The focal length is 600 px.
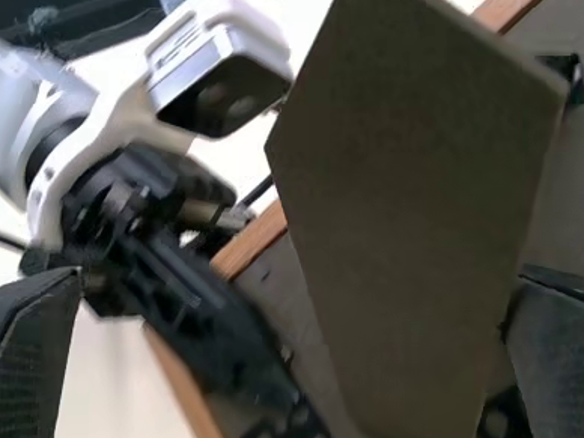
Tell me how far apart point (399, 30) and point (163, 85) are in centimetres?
12.5

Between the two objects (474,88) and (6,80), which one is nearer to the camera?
(474,88)

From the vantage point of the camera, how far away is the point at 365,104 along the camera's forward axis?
0.308 feet

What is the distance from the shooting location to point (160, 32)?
19.4 centimetres

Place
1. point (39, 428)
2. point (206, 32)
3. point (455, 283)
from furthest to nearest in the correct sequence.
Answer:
point (206, 32) > point (455, 283) > point (39, 428)

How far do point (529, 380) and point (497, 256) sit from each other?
0.020 metres

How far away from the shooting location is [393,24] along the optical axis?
0.085m

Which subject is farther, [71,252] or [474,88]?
[71,252]

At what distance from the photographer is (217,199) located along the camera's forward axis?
23.0 centimetres

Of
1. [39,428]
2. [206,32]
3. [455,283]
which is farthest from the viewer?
[206,32]

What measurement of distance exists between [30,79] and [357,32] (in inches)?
7.55

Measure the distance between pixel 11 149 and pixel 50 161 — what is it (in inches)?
1.64

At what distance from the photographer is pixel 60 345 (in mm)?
85

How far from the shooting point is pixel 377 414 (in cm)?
15.8

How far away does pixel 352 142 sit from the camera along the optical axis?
99mm

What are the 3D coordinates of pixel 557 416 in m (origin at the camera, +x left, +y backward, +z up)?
(-0.037, -0.088, -0.028)

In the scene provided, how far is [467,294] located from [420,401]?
47mm

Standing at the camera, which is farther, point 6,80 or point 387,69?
point 6,80

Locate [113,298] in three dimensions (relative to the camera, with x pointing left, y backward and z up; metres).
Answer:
(0.063, -0.206, -0.028)

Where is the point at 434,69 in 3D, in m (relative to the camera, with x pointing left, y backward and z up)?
(-0.020, -0.086, 0.021)

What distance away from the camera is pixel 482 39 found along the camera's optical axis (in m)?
0.081

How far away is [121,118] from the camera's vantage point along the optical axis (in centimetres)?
20.0
